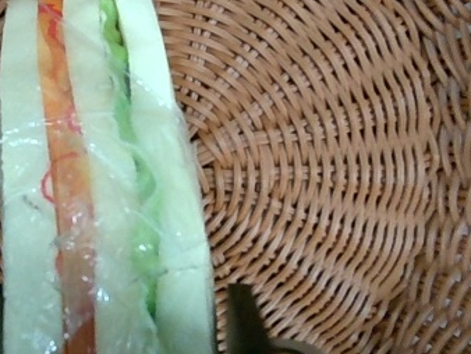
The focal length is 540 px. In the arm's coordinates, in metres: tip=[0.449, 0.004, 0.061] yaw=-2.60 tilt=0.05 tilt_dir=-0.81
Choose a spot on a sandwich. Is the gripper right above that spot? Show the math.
Sandwich: pixel (103, 240)
Going straight down, the gripper lands at: (122, 307)
Gap right in the image ~ -0.002 m
Gap up in the image ~ 0.030 m
Image right, in the arm's axes = (cos(yaw), sin(yaw)) = (cos(-2.60), sin(-2.60)) = (-0.857, -0.516)
Image up, in the arm's axes = (-sin(yaw), cos(yaw)) = (0.516, -0.857)
Move = gap right * image right + gap up * image up = -0.002 * (-0.857, -0.516) + 0.030 * (0.516, -0.857) = (0.017, -0.025) m
Goal = tip + move = (0.449, 0.004) + (0.017, -0.025) = (0.466, -0.021) m
Length of the move = sqrt(0.017**2 + (-0.025)**2) = 0.030 m
Lined up (within 0.02 m)? 0.030 >= 0.02, so no
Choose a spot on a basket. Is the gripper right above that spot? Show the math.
Basket: pixel (383, 70)
Going straight down, the gripper lands at: (122, 307)
Gap right in the image ~ 0.094 m
Gap up in the image ~ 0.071 m
Image right, in the arm's axes = (cos(yaw), sin(yaw)) = (cos(-2.60), sin(-2.60)) = (-0.857, -0.516)
Image up, in the arm's axes = (-sin(yaw), cos(yaw)) = (0.516, -0.857)
Move = gap right * image right + gap up * image up = 0.094 * (-0.857, -0.516) + 0.071 * (0.516, -0.857) = (-0.044, -0.109) m
Goal = tip + move = (0.449, 0.004) + (-0.044, -0.109) = (0.405, -0.105) m
Length of the move = sqrt((-0.044)**2 + (-0.109)**2) = 0.118 m
Lined up (within 0.02 m)? 0.118 >= 0.02, so no
